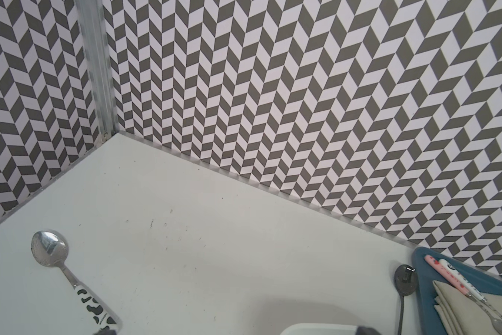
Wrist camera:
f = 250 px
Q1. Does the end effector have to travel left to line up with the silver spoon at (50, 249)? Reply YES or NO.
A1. YES.

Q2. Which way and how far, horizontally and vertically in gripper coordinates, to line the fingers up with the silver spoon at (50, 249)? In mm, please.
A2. 240 millimeters left, 143 millimeters down.

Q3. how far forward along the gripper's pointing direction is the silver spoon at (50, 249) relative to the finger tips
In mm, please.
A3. 215 millimeters.

